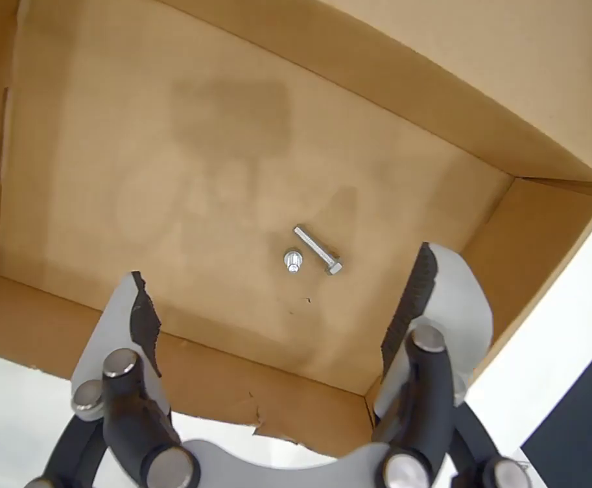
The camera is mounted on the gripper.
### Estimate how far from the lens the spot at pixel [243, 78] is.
0.177 meters

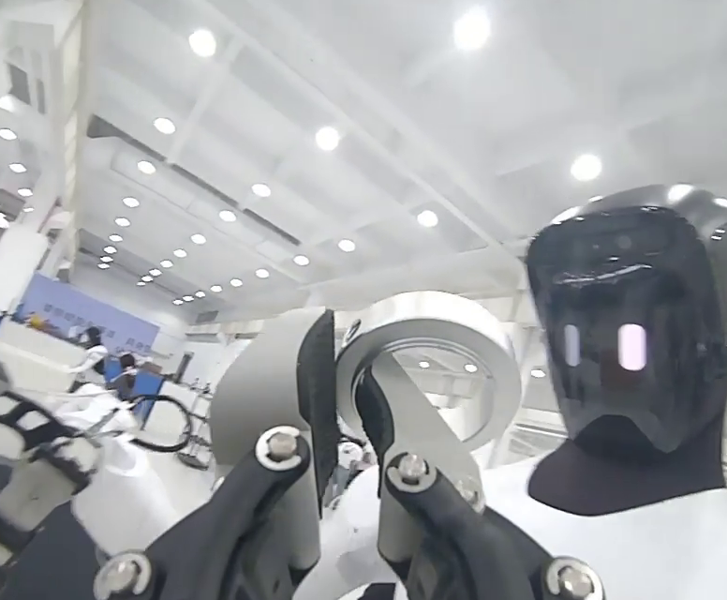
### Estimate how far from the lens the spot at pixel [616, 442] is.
0.381 meters

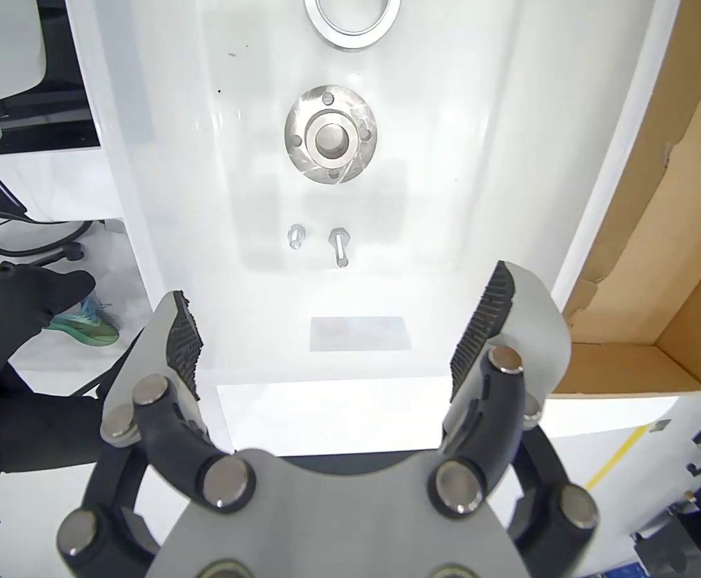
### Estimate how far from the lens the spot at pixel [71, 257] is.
0.949 meters

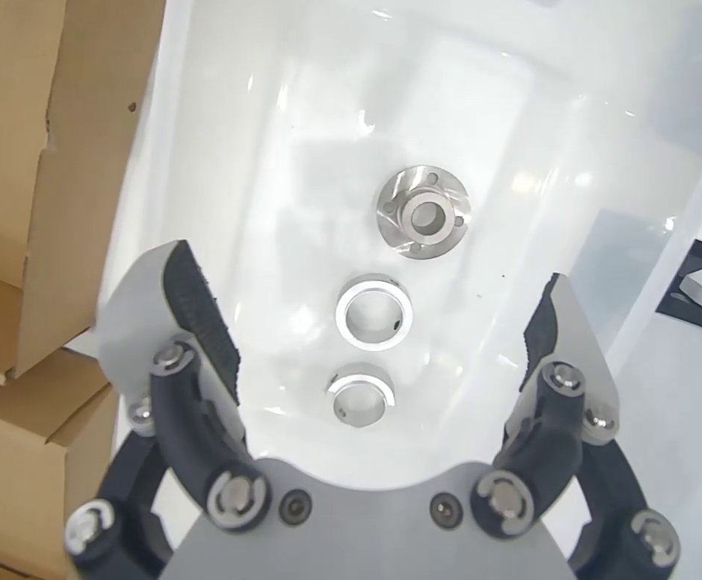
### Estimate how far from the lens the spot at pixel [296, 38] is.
0.180 meters

